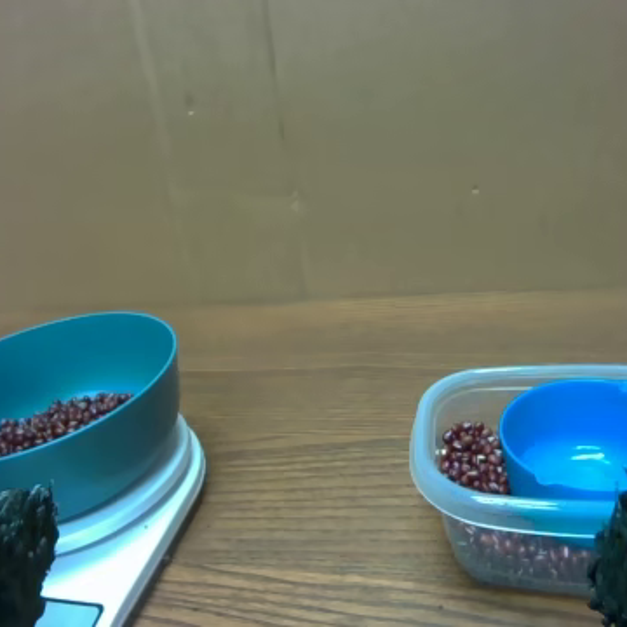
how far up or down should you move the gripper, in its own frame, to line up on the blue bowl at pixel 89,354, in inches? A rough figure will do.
down 5 in

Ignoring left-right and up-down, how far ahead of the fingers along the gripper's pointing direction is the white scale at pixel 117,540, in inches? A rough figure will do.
6 in

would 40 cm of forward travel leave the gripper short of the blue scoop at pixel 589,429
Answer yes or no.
no

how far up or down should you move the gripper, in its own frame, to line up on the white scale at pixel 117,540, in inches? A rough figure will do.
down 7 in

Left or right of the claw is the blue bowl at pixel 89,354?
left

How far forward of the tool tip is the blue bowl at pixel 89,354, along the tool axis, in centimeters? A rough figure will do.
30 cm

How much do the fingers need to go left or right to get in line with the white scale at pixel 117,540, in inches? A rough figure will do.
left 5 in

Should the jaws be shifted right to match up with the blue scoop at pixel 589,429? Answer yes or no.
yes

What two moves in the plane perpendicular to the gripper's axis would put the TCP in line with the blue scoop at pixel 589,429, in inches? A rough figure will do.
right 6 in, down 5 in

